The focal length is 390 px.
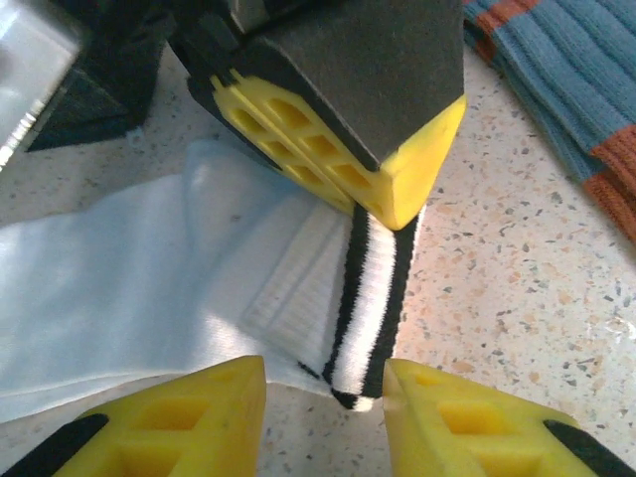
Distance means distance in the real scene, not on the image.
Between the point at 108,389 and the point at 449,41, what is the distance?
168 mm

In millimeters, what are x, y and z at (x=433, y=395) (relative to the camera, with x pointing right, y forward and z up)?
(21, 71, -29)

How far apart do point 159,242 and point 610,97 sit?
0.178 m

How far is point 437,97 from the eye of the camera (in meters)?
0.093

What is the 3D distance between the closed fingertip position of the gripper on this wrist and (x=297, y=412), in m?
0.044

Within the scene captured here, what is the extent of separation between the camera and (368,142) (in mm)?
84

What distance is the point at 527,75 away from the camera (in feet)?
0.450

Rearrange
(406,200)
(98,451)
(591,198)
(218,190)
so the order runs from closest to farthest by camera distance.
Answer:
(98,451) < (406,200) < (591,198) < (218,190)

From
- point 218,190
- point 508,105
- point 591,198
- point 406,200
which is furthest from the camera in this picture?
point 218,190

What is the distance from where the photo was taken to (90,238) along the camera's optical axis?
183mm

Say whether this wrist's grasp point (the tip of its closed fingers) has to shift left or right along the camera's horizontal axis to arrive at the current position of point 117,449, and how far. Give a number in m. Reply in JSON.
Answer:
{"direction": "left", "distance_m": 0.031}

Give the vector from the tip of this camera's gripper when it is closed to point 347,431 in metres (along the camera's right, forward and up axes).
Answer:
(0.008, 0.030, -0.028)

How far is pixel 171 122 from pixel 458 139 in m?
0.138

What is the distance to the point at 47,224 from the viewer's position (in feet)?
0.640

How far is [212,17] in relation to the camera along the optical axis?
7.1 cm

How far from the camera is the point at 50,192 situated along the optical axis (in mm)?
203

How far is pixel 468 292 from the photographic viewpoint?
127mm

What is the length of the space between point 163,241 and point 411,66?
129 mm

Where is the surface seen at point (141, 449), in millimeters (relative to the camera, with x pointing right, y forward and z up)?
(-27, 58, -32)

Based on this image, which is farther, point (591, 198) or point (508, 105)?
point (508, 105)

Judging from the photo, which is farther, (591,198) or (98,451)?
(591,198)

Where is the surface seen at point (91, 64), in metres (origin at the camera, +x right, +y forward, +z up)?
(-0.097, 0.164, 0.075)

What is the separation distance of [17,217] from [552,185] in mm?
250

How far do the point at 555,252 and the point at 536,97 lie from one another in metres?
0.056

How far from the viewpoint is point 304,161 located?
10.8cm

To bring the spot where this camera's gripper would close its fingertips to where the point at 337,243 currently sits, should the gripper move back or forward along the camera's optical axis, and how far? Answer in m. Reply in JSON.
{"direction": "forward", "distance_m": 0.033}
